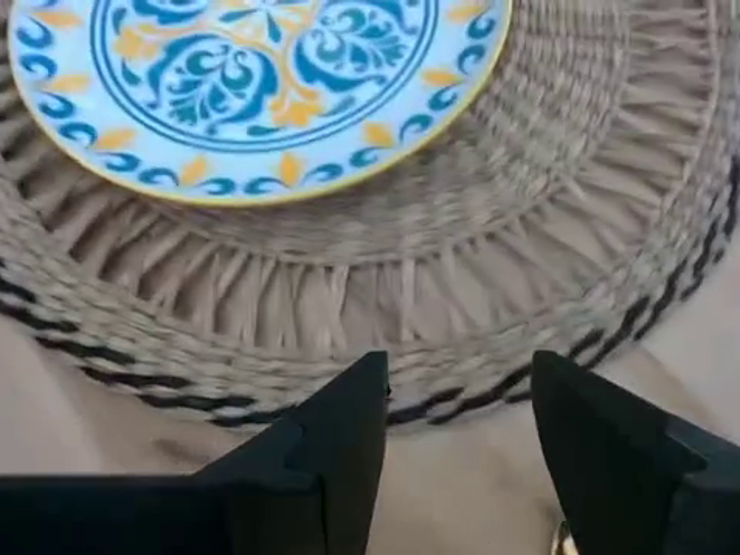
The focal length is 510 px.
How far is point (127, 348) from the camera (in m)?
0.182
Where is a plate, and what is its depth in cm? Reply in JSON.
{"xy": [224, 101], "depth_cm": 20.6}
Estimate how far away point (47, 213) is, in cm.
20.1
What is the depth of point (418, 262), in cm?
19.3
